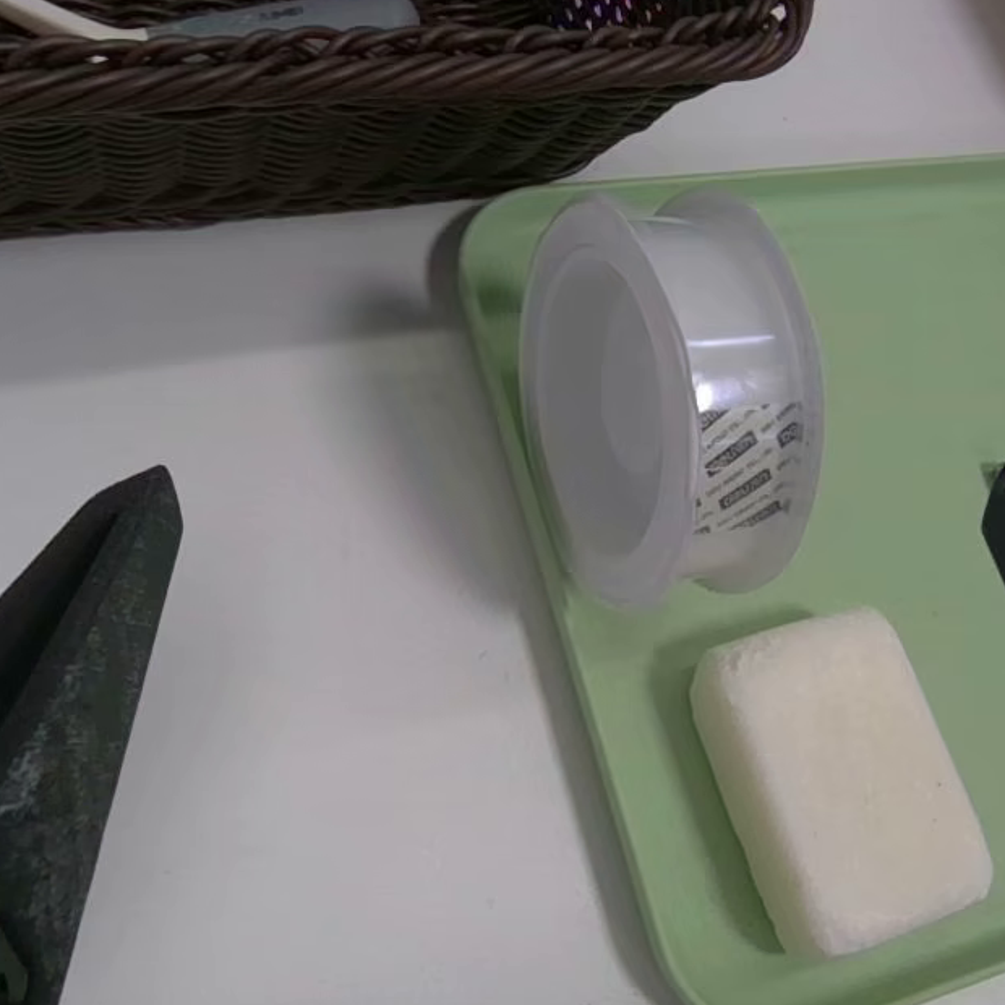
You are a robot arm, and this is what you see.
<question>Order the dark brown basket and the white soap bar by distance to the camera: which is closest?</question>
<answer>That's the dark brown basket.</answer>
<question>What would you say the width of the white soap bar is?</question>
<answer>My estimate is 2.5 inches.</answer>
<question>distance from the white soap bar at column 838, row 775 to the dark brown basket at column 159, row 96?</question>
<answer>The distance is about 9.3 inches.</answer>
